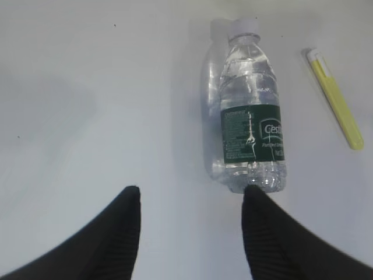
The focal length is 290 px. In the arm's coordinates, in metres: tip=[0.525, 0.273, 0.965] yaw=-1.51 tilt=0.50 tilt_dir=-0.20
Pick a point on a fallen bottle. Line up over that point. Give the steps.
Fallen bottle: pixel (250, 117)
Going straight down, the gripper lands at: (164, 179)
Offset right in the image ~ 0.077 m
Offset up in the image ~ 0.061 m
Image right, in the arm's axes = (cos(yaw), sin(yaw)) = (cos(-1.51), sin(-1.51)) = (0.061, -0.998)
Image up, in the arm's axes = (-sin(yaw), cos(yaw)) = (0.998, 0.061)
Move = offset right * image right + offset up * image up = 0.077 * (0.061, -0.998) + 0.061 * (0.998, 0.061) = (0.066, -0.073) m
Target = tip + move = (0.525, 0.273) + (0.066, -0.073) = (0.591, 0.200) m
Length of the move = sqrt(0.066**2 + (-0.073)**2) = 0.098 m
Lined up before the move (within 0.02 m)? 0.098 >= 0.02, so no
